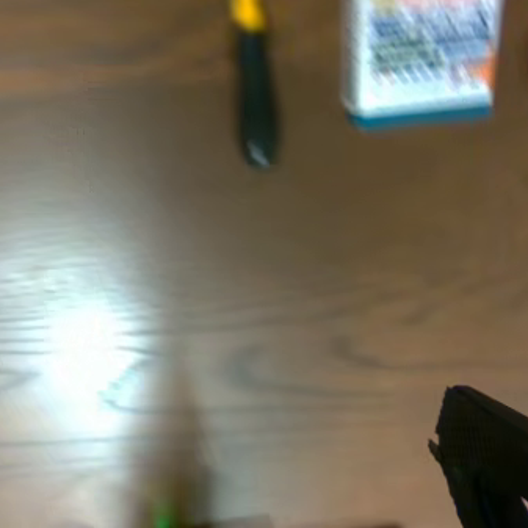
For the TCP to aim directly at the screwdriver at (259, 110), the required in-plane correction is 0.037 meters to the right and 0.022 meters up.
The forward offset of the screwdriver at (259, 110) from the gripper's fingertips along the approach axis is 0.213 meters.
